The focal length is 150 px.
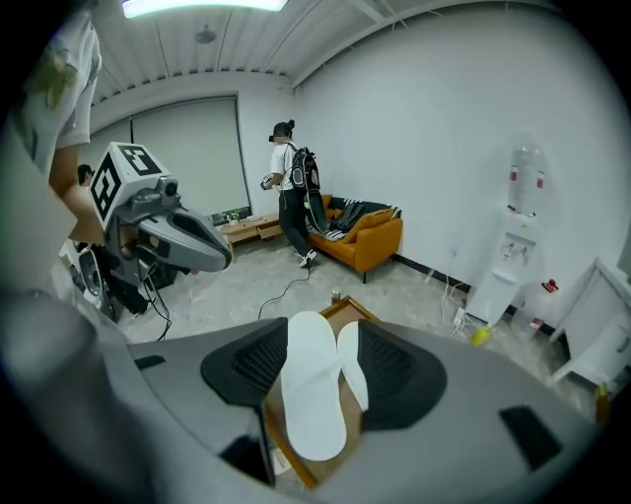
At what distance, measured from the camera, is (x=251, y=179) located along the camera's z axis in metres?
2.234

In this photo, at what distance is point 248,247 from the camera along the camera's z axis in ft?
7.958

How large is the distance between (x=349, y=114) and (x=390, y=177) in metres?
1.002

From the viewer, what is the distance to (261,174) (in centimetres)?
228.7

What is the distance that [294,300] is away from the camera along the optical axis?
128.2cm

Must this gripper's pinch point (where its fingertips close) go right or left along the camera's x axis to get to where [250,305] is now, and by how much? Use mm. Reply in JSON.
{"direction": "left", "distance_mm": 630}

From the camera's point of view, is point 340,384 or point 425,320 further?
point 425,320

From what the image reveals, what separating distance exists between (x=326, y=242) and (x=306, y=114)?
230.0 centimetres

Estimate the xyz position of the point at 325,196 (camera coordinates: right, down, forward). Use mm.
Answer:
(82, -825, 2193)

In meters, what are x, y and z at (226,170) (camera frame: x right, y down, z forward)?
(-1.583, -1.339, 2.082)

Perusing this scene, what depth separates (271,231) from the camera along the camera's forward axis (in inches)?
77.60

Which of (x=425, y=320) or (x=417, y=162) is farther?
(x=417, y=162)

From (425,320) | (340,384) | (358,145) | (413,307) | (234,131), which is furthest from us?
(234,131)

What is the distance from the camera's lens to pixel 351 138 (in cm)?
159.7

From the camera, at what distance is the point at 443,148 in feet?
2.925

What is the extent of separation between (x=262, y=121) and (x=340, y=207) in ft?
6.491

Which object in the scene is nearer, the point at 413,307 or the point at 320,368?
the point at 320,368

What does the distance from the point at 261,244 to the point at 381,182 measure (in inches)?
81.73

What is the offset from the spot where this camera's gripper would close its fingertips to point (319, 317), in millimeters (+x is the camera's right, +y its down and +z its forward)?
(6, 98, 211)

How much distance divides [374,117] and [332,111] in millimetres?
726

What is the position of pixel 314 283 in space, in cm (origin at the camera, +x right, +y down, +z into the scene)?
(-6.6, 33.4, 148.8)

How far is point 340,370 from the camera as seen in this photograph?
221 mm

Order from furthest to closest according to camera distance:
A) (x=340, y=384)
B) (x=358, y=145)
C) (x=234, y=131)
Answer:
(x=234, y=131) → (x=358, y=145) → (x=340, y=384)

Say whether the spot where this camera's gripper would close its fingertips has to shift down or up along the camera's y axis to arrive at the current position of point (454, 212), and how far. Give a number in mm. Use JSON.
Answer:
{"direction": "up", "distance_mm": 387}

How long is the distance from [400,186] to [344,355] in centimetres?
161.9

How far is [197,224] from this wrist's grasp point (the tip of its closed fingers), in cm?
17.3

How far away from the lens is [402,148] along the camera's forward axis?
3.888ft
